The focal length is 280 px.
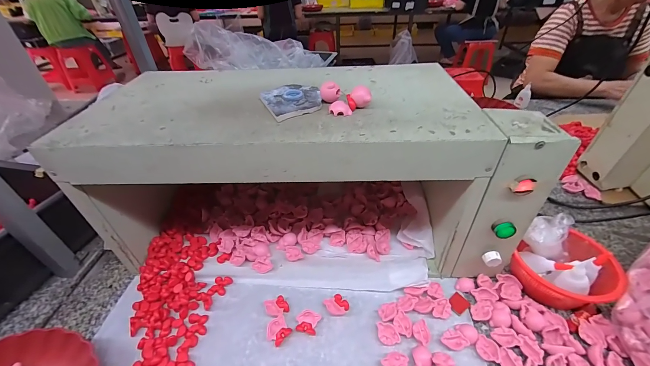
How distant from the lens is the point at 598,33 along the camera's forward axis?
102.8cm

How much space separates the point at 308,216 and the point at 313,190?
0.107 meters

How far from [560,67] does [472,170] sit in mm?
1102

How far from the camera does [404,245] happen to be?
53.5cm

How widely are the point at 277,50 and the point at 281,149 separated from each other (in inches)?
31.68

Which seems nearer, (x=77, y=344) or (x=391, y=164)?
(x=391, y=164)

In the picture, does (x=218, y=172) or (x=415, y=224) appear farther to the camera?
(x=415, y=224)

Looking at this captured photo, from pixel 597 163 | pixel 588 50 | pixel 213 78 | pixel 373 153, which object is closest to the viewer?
pixel 373 153

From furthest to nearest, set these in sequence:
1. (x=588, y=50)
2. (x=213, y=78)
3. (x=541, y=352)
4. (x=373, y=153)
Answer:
(x=588, y=50), (x=213, y=78), (x=541, y=352), (x=373, y=153)

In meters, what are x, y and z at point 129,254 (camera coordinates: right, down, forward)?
(-0.348, 0.128, 0.494)

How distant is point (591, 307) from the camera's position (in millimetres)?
447

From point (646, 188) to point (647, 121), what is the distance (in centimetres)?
15.4

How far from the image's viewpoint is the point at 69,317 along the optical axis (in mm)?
473

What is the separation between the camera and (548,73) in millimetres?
1035

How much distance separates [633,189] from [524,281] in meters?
0.427

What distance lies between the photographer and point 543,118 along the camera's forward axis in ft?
1.192

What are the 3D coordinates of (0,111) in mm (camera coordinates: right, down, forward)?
(-1020, -224, 876)

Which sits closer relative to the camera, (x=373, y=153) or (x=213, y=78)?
(x=373, y=153)

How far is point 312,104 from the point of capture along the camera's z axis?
393 mm

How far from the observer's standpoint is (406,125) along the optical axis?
35.4 centimetres

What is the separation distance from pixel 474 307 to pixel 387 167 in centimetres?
29.5

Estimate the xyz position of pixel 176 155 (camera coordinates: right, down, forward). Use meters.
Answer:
(-0.184, -0.034, 0.345)

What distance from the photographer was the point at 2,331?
1.473 feet
